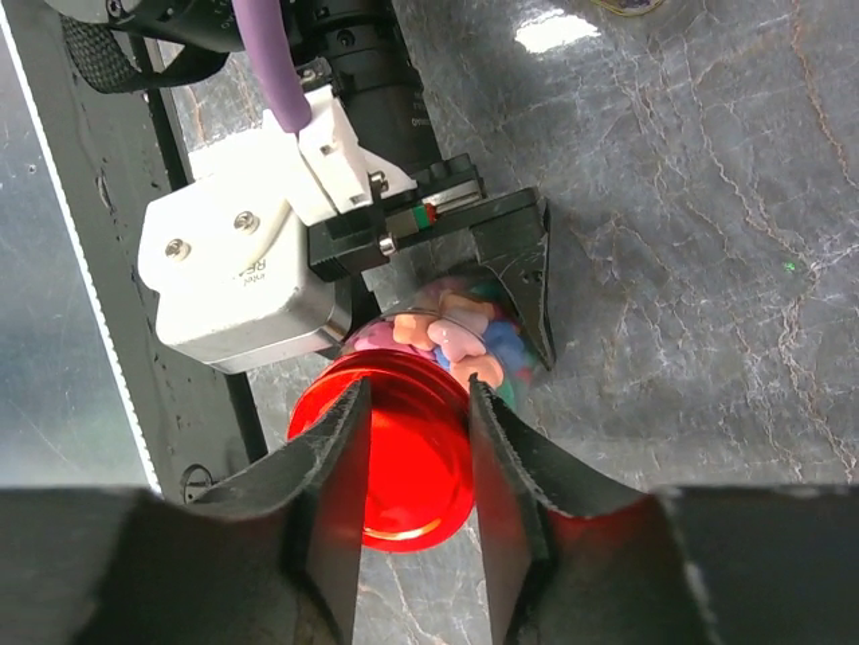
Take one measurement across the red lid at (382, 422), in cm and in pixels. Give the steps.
Real span: about 6.2 cm
Edge pixels: (338, 360), (458, 529)
Apparent span = sqrt((458 - 338)^2 + (529 - 360)^2) = 207 px
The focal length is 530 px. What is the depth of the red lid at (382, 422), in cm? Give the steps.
Distance from the camera = focal length * real span / apparent span = 530 * 6.2 / 207 = 15.9 cm
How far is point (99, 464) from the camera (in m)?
0.478
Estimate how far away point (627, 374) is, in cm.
25.1
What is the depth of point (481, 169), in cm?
25.8
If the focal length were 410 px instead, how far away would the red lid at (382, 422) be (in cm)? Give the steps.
Distance from the camera = focal length * real span / apparent span = 410 * 6.2 / 207 = 12.3 cm
